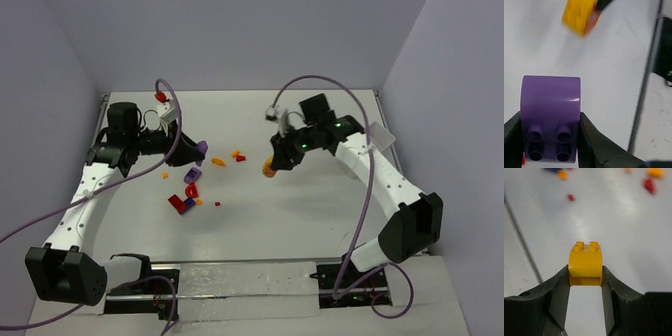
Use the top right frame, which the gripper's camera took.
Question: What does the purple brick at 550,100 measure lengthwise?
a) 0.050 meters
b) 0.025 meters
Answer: a)

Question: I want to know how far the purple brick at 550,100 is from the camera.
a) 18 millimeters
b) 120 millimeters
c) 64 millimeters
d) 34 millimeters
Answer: b)

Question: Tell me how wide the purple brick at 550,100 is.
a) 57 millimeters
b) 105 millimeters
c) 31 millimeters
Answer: c)

